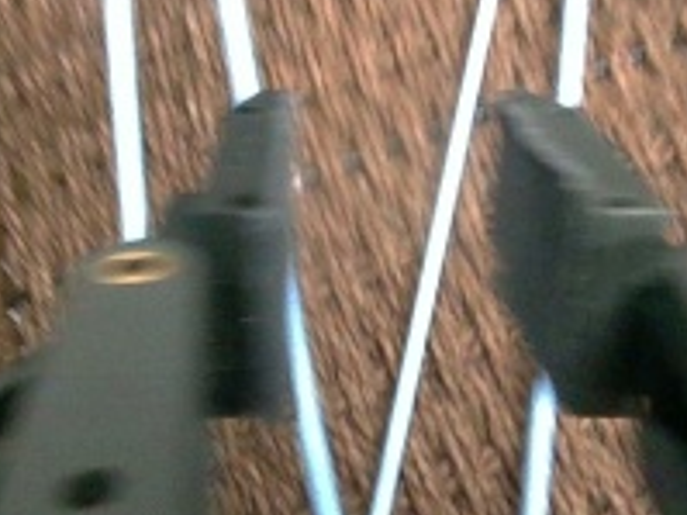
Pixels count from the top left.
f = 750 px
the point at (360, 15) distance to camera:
19.6 centimetres.
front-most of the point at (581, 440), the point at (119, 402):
The point at (119, 402).
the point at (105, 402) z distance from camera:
6.1 centimetres.
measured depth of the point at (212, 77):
19.0 centimetres.
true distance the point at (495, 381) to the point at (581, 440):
2.4 centimetres.
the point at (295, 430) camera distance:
17.3 centimetres.
